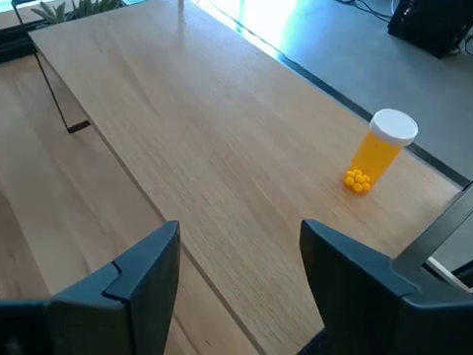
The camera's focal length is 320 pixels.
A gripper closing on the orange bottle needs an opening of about 2 centimeters.
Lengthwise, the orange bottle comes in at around 6 centimeters.
